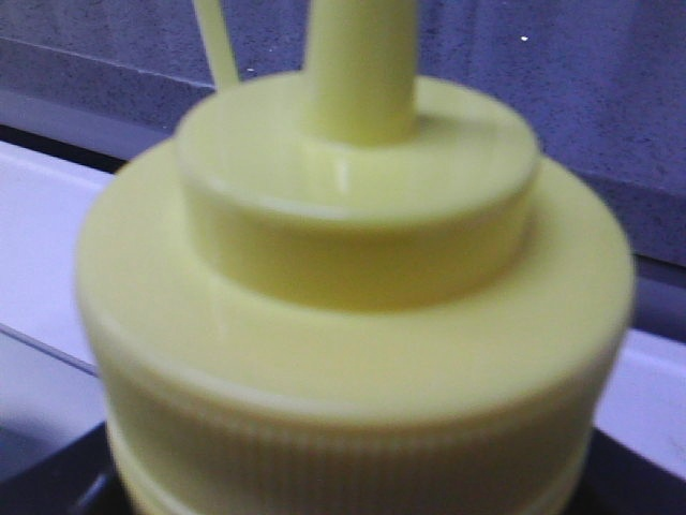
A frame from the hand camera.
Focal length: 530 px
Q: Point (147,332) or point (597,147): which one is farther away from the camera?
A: point (597,147)
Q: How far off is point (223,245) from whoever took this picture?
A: approximately 62 mm
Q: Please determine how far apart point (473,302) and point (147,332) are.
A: approximately 37 mm
